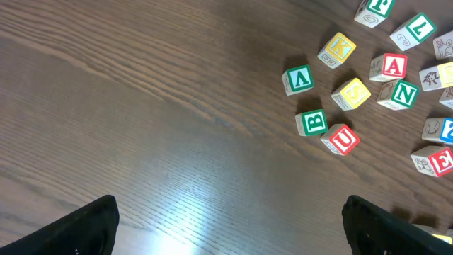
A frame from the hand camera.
**From the tips of the fingers, how far forward along the approach axis is the wooden block at (335, 52)? Tell me briefly.**
I'd say 9.4 in.

**How far must I push the gripper forward so the fingertips line up with the red-bordered cube at (340, 139)? Tell me briefly.**
Looks like 7.4 in.

**In the wrist camera image, what side-to-side and up-down translation aligns the tool tip with the wooden block at (335, 52)? Reply in plain English.**
Needs 5.5 in to the right and 1.1 in up to point at the wooden block at (335, 52).

**How big is the sideways gap from the hand to the red-bordered cube at (340, 139), and which way? Reply in plain English.**
5.7 in to the right to line up with the red-bordered cube at (340, 139).

